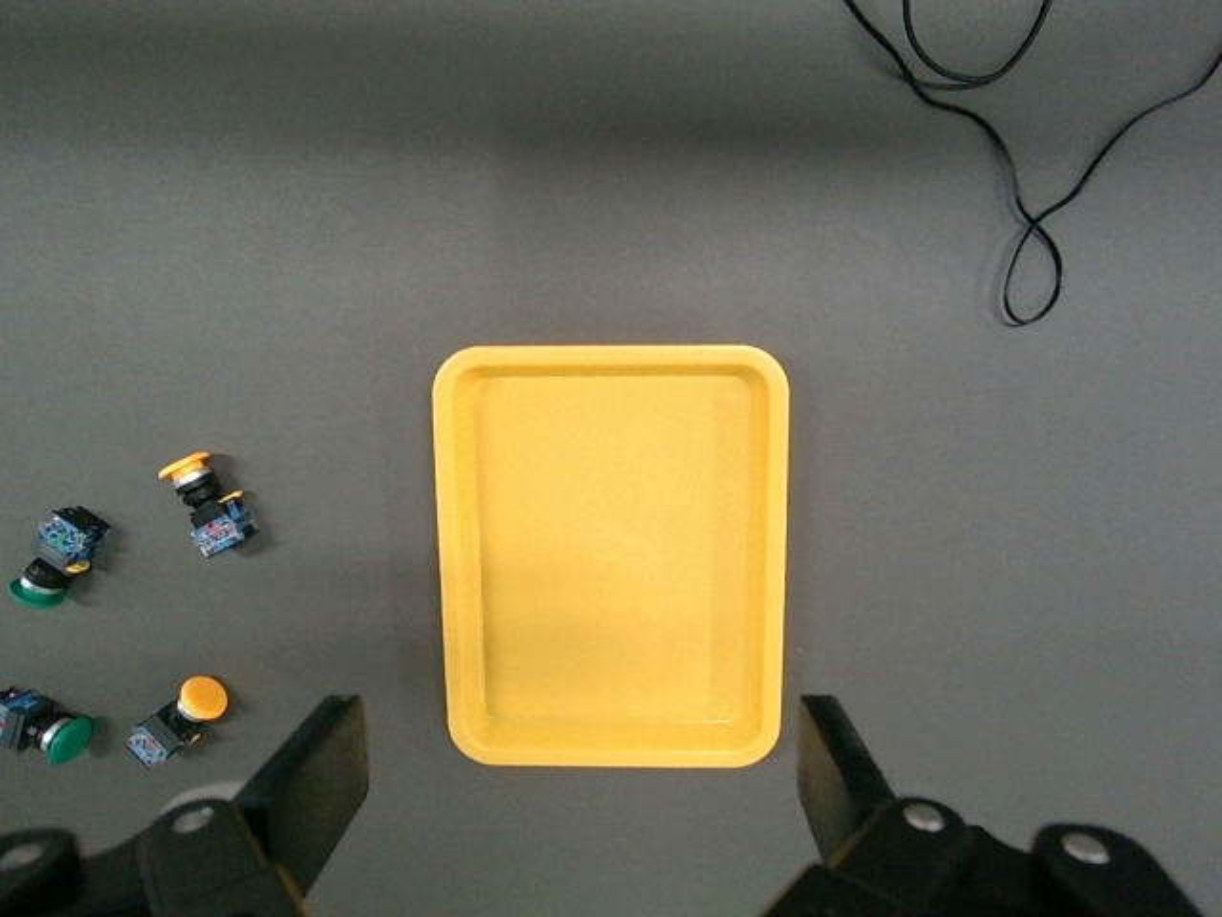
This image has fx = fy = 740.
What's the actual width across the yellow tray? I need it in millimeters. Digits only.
265

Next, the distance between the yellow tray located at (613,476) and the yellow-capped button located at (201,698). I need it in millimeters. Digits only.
387

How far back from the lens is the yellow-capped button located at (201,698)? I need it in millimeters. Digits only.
605

